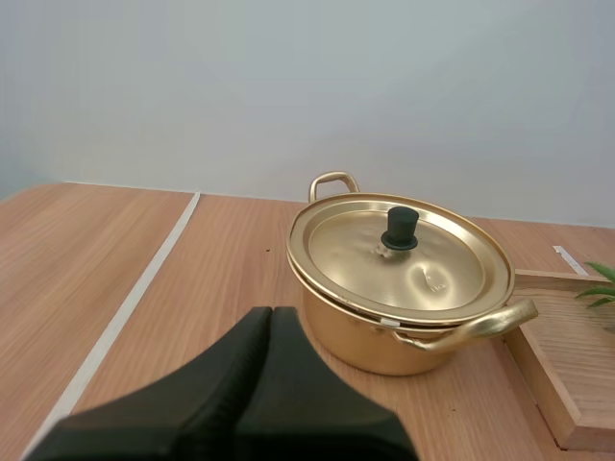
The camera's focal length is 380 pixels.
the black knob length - 32 millimetres
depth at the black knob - 274 millimetres
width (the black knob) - 20 millimetres
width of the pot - 150 millimetres
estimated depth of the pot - 249 millimetres
